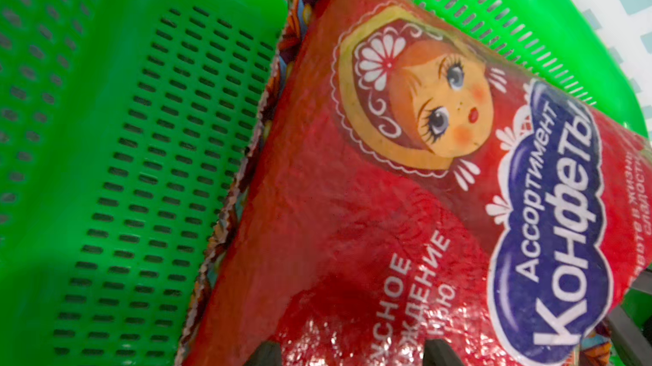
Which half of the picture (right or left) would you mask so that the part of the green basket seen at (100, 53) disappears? Left
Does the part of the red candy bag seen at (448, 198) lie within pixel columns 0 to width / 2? No
